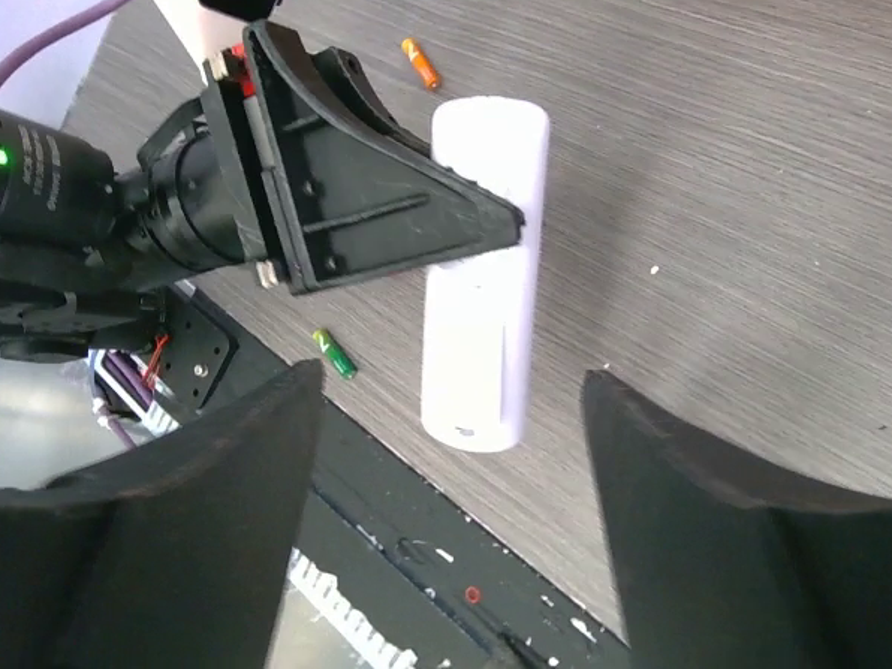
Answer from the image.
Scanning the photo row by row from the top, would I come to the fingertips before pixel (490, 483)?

Yes.

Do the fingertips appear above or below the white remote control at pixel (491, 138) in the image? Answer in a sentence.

The fingertips appear below the white remote control at pixel (491, 138) in the image.

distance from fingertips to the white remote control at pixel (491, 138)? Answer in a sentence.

Distance from the claw tips to the white remote control at pixel (491, 138) is estimated at 10.1 cm.

